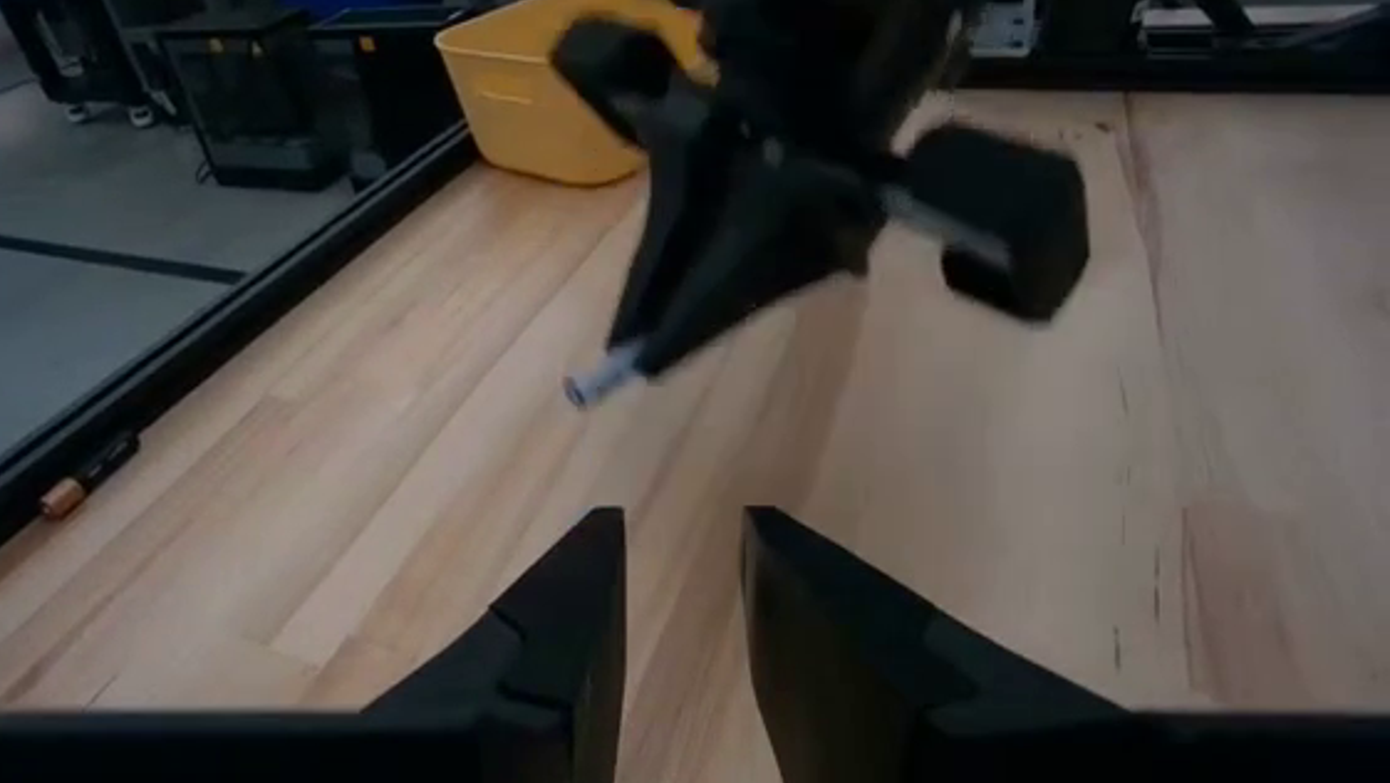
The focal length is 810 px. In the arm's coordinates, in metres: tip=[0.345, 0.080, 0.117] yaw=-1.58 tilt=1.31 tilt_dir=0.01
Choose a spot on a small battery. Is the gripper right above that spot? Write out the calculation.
Small battery: pixel (85, 476)
Going straight down, the gripper lands: below the picture
Gap right in the picture ≈ -0.223 m
Gap up in the picture ≈ 0.161 m
Picture right, in the arm's axes = (cos(yaw), sin(yaw)) = (cos(-1.58), sin(-1.58)) = (-0.009, -1.000)
Picture up, in the arm's axes = (-sin(yaw), cos(yaw)) = (1.000, -0.009)
Move = gap right * picture right + gap up * picture up = -0.223 * (-0.009, -1.000) + 0.161 * (1.000, -0.009) = (0.163, 0.222) m
Goal = tip + move = (0.345, 0.080) + (0.163, 0.222) = (0.508, 0.302) m
Length of the move = sqrt(0.163^2 + 0.222^2) = 0.275 m
Lined up (within 0.02 m)? 0.275 >= 0.02, so no
